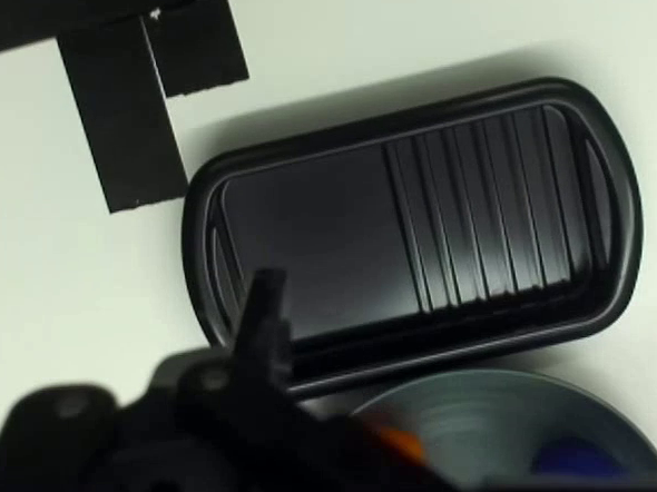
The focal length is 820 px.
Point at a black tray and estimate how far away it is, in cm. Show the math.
Position in the image: (441, 214)
Edge pixels: (190, 293), (637, 190)
Size in pixels = sqrt((637 - 190)^2 + (293 - 190)^2) = 459 px
Physical size: about 25.5 cm
Depth = focal length * physical size / size in pixels = 820 * 25.5 / 459 = 45.6 cm
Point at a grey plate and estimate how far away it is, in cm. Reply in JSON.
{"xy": [486, 414], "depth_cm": 50.4}
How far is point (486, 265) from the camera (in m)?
0.484
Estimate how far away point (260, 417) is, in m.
0.104
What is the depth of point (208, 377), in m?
0.114
